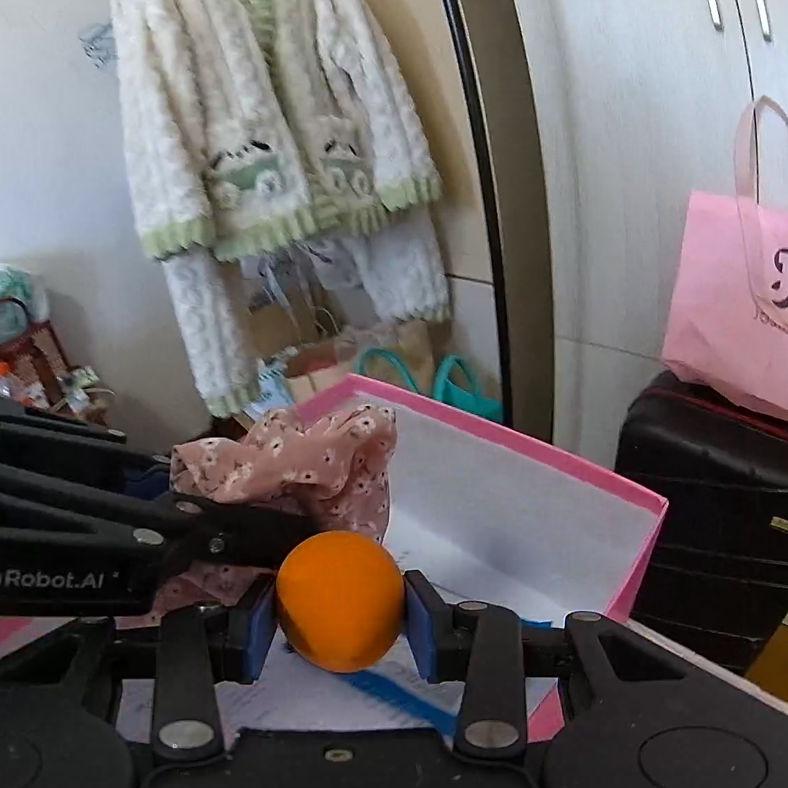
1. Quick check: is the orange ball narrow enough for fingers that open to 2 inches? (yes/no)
Yes.
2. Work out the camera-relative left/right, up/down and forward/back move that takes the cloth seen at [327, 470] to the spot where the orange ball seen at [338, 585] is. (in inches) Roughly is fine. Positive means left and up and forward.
[+0, -1, -1]
